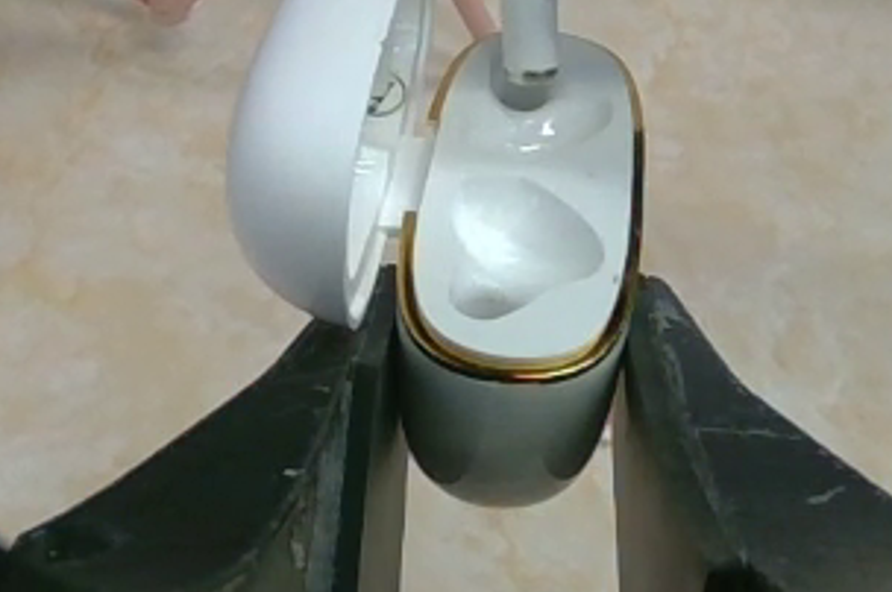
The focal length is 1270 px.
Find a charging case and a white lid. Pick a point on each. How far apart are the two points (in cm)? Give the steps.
Charging case: pixel (453, 189), depth ≈ 12.5 cm
White lid: pixel (324, 115), depth ≈ 10.9 cm
Difference in the image plane ≈ 1.2 cm
Depth difference = 12.5 − 10.9 = 1.6 cm
Total distance = √(difference in the image plane² + depth difference²) = √(1.2² + 1.6²) = 2.0 cm
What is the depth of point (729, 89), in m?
0.665
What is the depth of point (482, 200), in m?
0.125
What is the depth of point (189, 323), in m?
0.518
